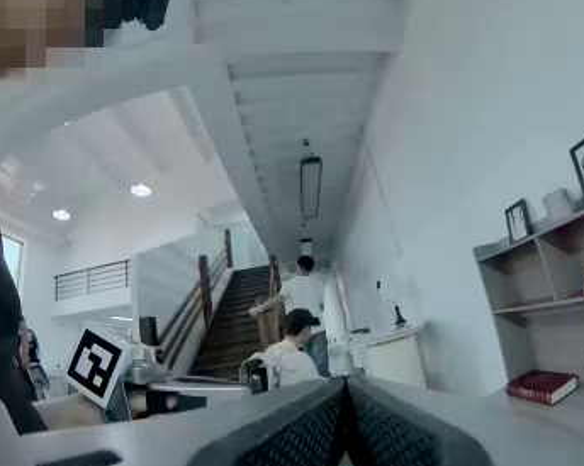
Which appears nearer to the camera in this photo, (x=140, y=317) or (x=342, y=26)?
(x=342, y=26)

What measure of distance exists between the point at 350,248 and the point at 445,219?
8.236 feet

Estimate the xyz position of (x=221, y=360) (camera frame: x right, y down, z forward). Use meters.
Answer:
(-1.153, 1.935, 3.745)

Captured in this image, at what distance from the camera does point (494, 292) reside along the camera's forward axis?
0.772 meters

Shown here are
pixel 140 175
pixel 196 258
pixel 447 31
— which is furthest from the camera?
pixel 196 258

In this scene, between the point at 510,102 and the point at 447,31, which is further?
the point at 447,31

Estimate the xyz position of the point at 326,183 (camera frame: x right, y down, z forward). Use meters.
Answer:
(0.429, -0.631, 3.231)

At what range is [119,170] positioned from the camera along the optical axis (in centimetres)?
376.6

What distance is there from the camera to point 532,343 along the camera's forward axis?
2.139ft

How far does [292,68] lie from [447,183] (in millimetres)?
1380

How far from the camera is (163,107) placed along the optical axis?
2954 mm

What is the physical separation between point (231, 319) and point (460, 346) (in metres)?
4.195

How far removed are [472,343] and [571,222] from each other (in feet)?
2.865

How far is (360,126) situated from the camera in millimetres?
2348

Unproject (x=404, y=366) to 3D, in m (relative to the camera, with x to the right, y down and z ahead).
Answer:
(0.586, 0.728, 1.174)

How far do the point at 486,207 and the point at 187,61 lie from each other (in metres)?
1.800

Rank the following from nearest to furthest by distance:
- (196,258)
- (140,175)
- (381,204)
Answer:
(381,204) → (140,175) → (196,258)

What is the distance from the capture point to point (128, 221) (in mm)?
4707

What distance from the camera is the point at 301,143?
99.50 inches

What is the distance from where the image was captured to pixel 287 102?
2.050 metres

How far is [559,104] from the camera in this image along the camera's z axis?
0.470m

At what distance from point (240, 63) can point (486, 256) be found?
6.257 feet

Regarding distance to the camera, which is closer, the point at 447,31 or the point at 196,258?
the point at 447,31
